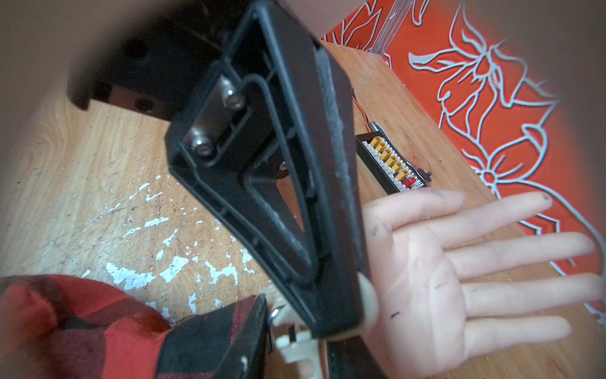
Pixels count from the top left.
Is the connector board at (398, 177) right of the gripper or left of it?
Right
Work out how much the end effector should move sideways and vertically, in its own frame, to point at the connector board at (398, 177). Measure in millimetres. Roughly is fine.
161 mm right and 53 mm down
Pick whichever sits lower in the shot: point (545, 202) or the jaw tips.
The jaw tips
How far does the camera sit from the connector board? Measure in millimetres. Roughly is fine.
339 mm
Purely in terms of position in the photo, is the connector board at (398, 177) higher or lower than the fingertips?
Higher
